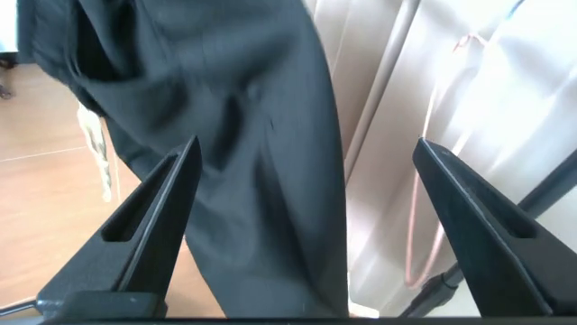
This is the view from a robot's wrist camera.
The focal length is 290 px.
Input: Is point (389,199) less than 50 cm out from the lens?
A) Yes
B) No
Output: B)
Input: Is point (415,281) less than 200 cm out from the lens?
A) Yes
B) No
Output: A)
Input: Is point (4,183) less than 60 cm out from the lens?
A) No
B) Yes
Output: A)
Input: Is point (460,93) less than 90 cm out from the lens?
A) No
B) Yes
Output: B)
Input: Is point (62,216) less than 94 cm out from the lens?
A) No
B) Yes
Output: A)
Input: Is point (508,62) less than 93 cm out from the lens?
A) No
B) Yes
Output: B)
